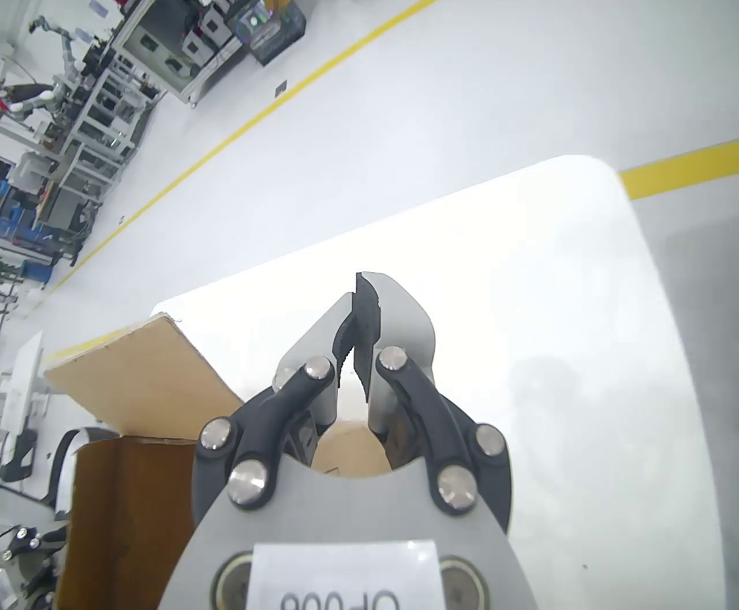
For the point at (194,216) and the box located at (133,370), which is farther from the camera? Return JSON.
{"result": "point at (194,216)"}

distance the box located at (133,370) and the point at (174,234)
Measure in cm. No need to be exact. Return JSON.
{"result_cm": 259}

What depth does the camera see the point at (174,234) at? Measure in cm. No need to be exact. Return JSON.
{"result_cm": 230}

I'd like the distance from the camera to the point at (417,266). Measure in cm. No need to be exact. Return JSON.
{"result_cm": 35}

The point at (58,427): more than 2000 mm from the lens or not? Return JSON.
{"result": true}

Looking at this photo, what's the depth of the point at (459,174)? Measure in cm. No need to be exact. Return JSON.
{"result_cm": 105}

